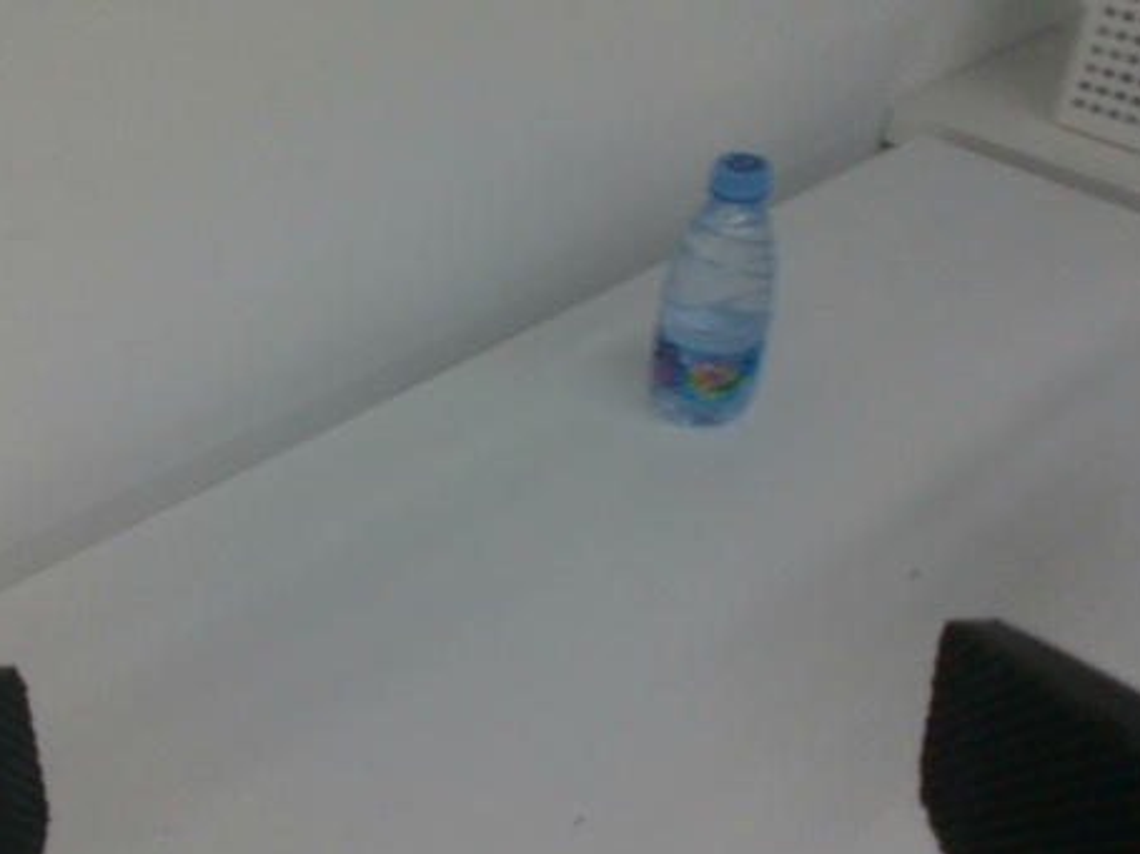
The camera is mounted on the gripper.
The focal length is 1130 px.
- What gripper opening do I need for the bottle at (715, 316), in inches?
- approx. 2.4 inches
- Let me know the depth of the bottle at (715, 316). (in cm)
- approx. 65.4 centimetres
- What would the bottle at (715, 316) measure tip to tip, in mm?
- approx. 165 millimetres
